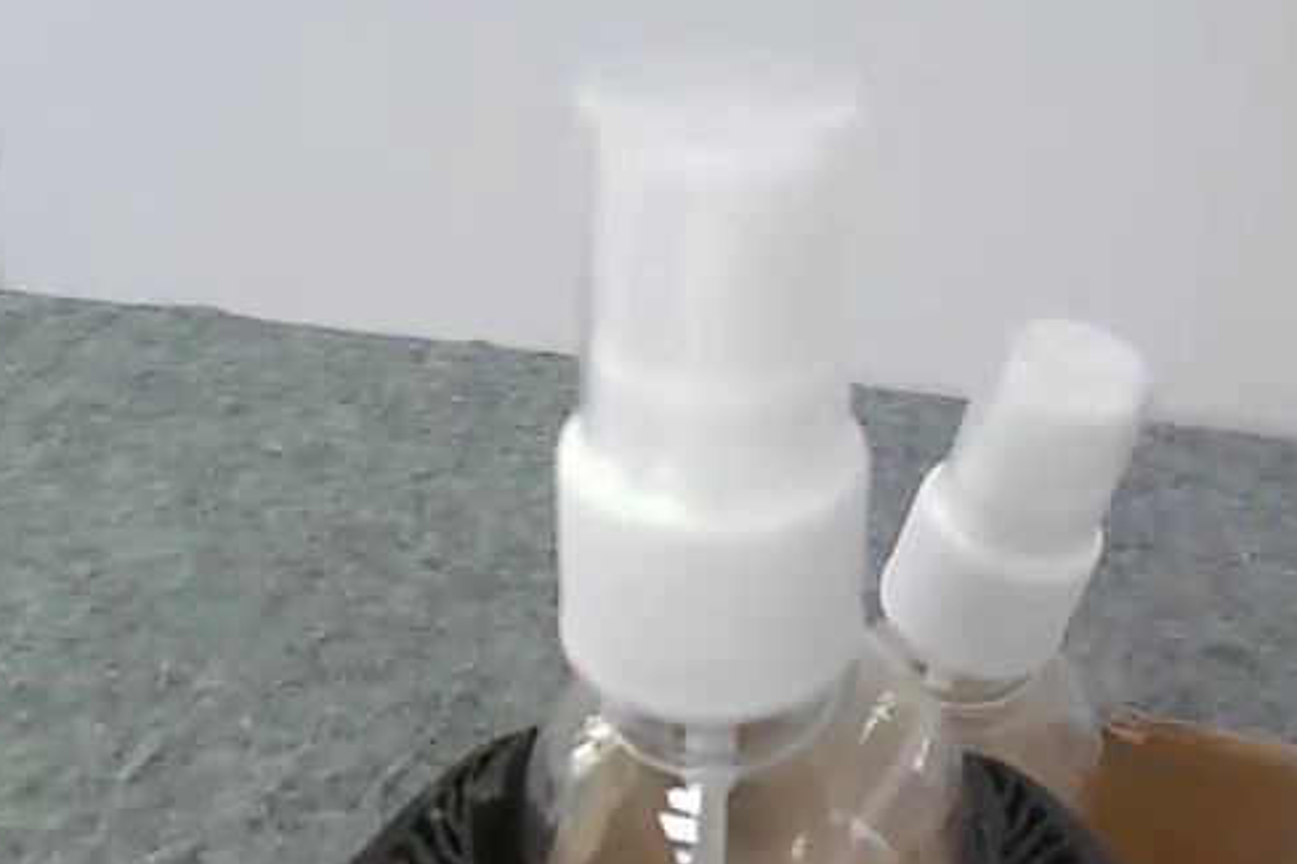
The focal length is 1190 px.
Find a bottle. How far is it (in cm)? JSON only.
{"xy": [997, 551], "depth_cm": 14.0}
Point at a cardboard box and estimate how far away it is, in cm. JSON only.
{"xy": [1199, 809], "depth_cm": 23.0}
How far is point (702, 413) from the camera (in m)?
0.07
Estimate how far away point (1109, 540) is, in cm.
34.2
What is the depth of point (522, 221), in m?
0.39
